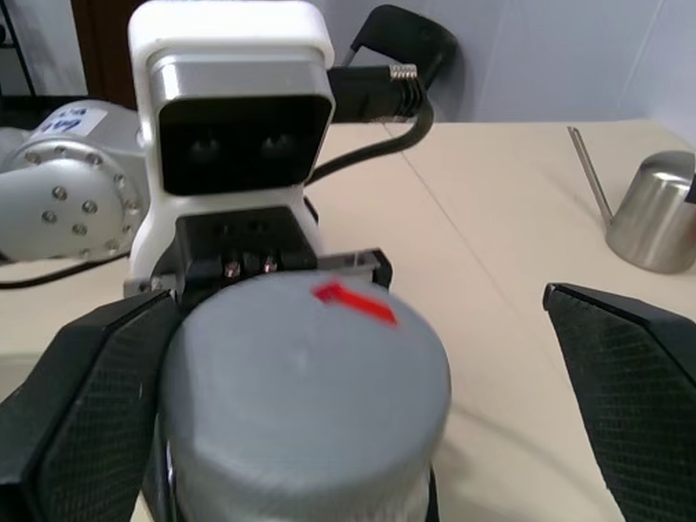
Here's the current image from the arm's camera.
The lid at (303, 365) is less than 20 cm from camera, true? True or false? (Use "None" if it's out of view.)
true
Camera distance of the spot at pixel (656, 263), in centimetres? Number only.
47.1
